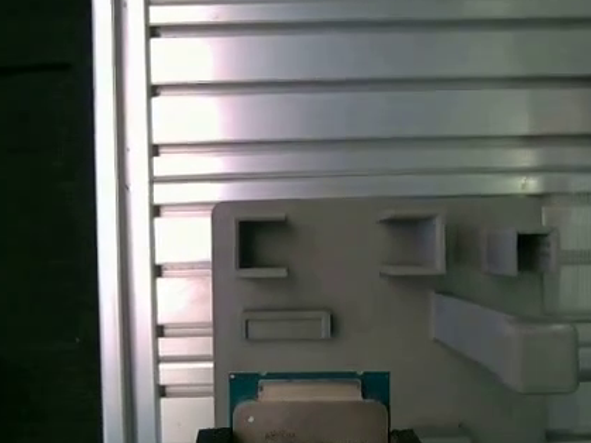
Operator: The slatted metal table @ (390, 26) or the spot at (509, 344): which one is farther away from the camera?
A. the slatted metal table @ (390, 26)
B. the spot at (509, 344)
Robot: A
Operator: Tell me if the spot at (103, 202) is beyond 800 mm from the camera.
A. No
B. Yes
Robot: A
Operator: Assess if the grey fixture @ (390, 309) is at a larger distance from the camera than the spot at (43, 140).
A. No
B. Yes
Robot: A
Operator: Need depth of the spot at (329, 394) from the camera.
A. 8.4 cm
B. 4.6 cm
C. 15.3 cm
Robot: C
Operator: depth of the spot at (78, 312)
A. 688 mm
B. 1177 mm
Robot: B
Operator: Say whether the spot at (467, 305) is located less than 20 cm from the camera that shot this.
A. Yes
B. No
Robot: B
